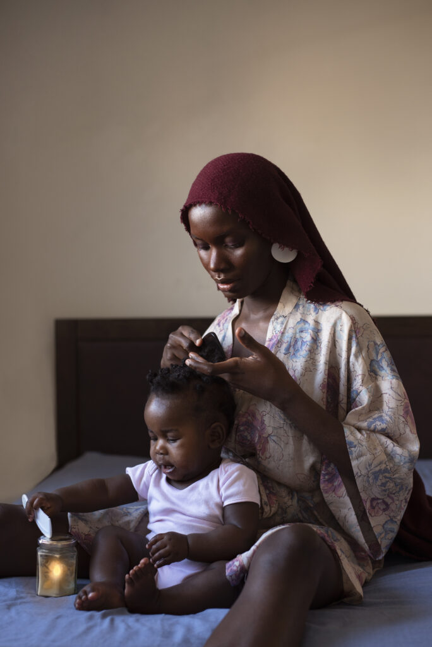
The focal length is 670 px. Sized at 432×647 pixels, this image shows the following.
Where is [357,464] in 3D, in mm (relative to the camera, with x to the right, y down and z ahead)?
(276, 274, 1300)

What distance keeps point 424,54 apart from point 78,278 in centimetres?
170

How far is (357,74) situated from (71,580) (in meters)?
2.25

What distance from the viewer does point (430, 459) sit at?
256cm

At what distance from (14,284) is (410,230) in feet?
5.49

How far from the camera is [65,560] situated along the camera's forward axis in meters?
1.26

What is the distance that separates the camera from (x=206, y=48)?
2.77m

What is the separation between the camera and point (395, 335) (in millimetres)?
2670

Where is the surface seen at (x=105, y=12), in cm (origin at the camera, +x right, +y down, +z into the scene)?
(-46, -130, 279)

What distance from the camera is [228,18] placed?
9.03 ft

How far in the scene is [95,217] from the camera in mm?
2820

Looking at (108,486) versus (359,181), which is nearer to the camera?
(108,486)

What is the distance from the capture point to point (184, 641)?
1043 millimetres

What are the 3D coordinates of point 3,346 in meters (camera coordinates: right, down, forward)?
(-0.90, 0.10, 2.80)

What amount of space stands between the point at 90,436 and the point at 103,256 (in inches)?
30.0

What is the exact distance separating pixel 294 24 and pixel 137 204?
977mm

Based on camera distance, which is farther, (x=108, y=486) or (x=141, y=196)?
(x=141, y=196)

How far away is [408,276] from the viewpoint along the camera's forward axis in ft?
8.96

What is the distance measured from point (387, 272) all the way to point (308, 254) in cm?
137

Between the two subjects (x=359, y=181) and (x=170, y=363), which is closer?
(x=170, y=363)

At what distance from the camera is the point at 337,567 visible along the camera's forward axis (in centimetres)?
119
